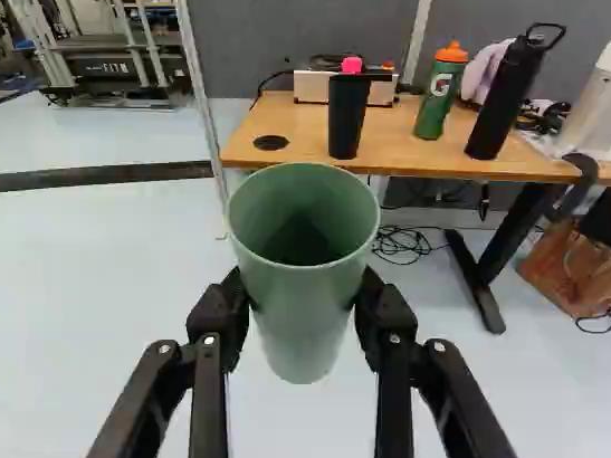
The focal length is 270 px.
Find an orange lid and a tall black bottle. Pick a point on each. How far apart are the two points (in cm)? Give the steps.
Orange lid: at (451, 53), depth ≈ 59.5 cm
Tall black bottle: at (521, 63), depth ≈ 50.0 cm
Gap across the image ≈ 11.4 cm
Depth gap = 59.5 - 50.0 = 9.5 cm
Straight-line distance = sqrt(gap across the image^2 + depth gap^2) = sqrt(11.4^2 + 9.5^2) = 14.8 cm
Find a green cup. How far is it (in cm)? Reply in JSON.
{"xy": [305, 219], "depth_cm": 18.5}
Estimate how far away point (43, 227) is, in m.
1.480
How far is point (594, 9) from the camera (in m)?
0.843
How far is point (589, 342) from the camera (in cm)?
97.9
